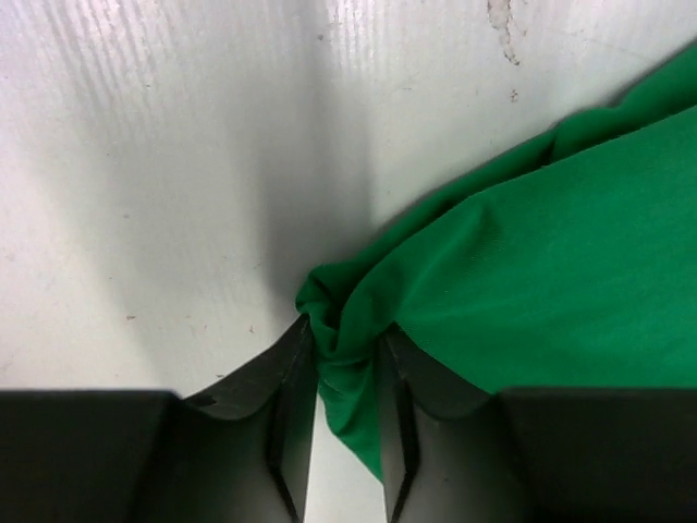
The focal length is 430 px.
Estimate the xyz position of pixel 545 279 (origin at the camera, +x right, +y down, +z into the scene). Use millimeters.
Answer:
(65, 6, 137)

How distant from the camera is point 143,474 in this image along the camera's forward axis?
33 millimetres

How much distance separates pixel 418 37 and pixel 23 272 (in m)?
0.128

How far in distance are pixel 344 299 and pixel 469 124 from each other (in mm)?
65

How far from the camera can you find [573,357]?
0.159 meters

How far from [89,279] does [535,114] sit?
0.141 m

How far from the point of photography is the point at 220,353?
0.154m

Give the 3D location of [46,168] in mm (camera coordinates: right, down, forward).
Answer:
(-76, -23, 109)

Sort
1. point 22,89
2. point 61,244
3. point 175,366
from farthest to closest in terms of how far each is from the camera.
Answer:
point 175,366, point 61,244, point 22,89

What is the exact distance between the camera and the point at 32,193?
112 millimetres

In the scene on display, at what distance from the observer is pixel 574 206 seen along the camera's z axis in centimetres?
12.5

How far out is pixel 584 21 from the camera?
0.112 metres

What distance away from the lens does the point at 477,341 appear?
0.494 ft

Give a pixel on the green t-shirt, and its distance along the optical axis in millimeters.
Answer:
(523, 274), 135 millimeters

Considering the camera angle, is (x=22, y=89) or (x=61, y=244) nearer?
(x=22, y=89)

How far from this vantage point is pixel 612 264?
138 mm

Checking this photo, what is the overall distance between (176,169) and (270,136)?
0.027 m

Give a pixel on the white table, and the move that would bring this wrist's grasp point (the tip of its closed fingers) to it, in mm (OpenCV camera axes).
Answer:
[164,131], offset (-46, -54, -40)

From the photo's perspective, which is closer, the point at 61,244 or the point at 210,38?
the point at 210,38
